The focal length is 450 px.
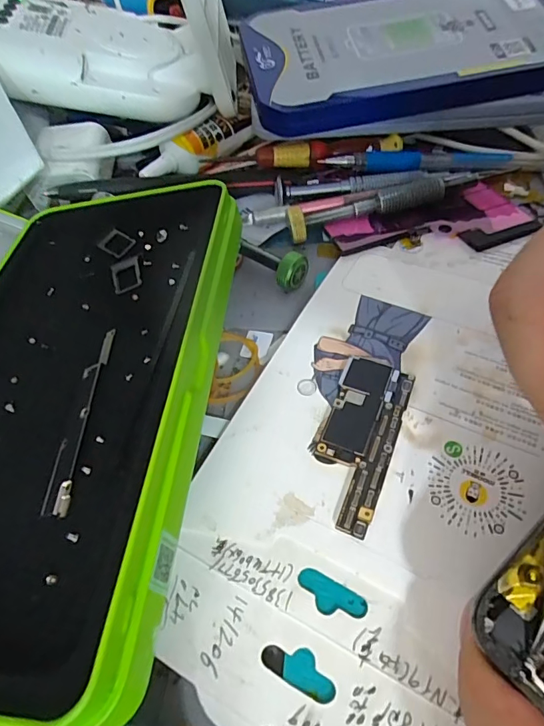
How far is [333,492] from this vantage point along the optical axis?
0.156 m

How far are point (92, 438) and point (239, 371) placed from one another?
0.241ft

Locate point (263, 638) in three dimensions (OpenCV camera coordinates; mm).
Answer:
(-3, 81, 133)

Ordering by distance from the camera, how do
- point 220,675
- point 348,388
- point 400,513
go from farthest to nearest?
1. point 348,388
2. point 400,513
3. point 220,675

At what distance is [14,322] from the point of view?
185mm

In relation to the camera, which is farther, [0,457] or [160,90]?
[160,90]

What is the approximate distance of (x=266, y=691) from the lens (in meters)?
0.125

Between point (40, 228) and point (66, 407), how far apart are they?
0.112 metres

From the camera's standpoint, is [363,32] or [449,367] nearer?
[449,367]

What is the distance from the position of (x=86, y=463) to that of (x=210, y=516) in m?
0.046

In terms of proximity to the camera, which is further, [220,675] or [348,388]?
[348,388]

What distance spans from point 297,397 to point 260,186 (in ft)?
0.471

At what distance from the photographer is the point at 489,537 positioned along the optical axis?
145 millimetres

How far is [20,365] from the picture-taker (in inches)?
6.67

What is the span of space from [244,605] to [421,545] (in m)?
0.059

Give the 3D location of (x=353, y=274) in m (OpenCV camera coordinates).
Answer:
(0.039, -0.042, 0.217)

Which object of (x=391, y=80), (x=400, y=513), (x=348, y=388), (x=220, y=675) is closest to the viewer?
(x=220, y=675)

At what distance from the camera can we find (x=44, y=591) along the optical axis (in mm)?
113

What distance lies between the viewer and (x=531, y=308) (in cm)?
11.3

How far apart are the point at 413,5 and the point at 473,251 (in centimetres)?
16.4

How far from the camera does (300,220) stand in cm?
22.8

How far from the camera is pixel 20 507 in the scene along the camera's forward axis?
13.1 cm

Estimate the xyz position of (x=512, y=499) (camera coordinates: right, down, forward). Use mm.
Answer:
(80, 45, 151)
